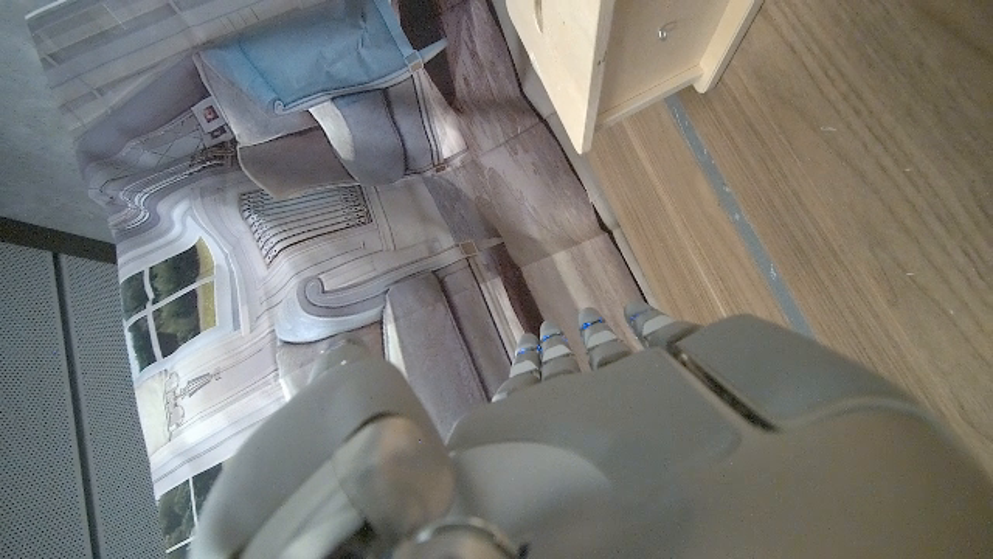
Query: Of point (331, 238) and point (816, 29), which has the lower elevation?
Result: point (816, 29)
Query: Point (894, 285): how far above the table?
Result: 0.0 cm
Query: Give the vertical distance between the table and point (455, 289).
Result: 27.3 cm
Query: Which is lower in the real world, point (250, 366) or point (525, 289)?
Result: point (525, 289)
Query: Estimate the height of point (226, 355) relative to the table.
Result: 63.9 cm
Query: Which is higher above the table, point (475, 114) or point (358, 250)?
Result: point (358, 250)
